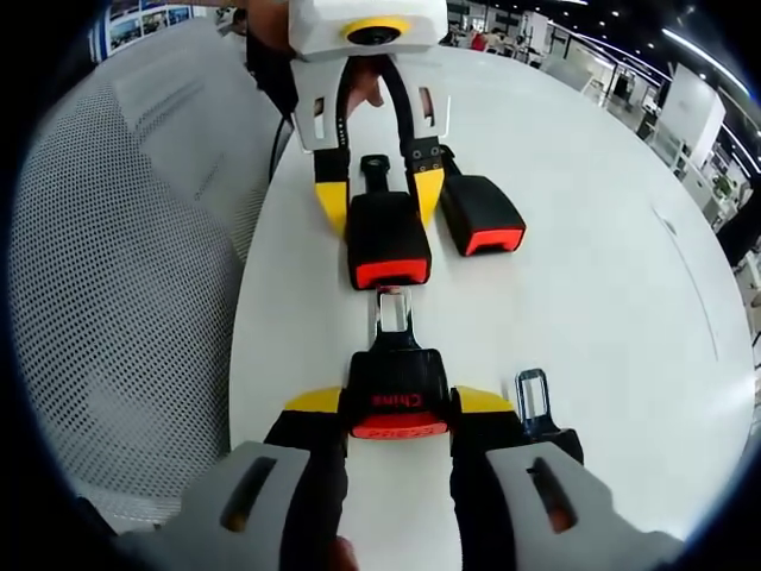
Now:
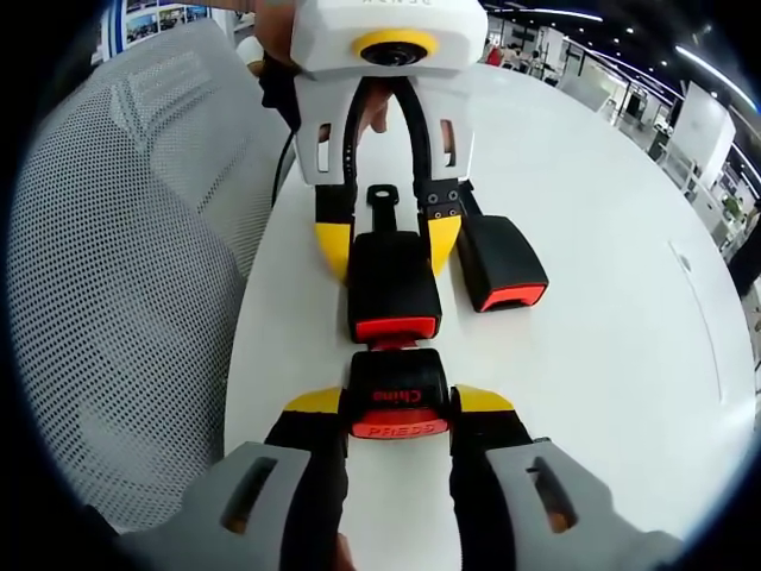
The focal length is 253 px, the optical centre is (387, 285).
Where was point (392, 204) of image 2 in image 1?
[384, 171]
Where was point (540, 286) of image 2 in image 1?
[518, 229]
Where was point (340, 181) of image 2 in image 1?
[335, 145]
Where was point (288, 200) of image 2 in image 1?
[285, 176]
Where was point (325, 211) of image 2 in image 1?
[323, 172]
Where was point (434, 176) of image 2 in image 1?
[416, 135]
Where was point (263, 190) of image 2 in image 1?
[261, 171]
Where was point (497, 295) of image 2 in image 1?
[479, 238]
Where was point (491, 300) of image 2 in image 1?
[474, 243]
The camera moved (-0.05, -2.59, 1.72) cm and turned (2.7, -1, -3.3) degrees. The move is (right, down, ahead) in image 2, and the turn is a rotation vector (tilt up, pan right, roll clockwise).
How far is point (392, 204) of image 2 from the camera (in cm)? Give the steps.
Match in image 1: (384, 171)
Lens distortion: too large to triangulate
Depth by eye ≈ 21.1 cm
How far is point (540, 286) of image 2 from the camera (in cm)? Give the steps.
Match in image 1: (518, 229)
Lens distortion: too large to triangulate
Depth by eye ≈ 13.9 cm
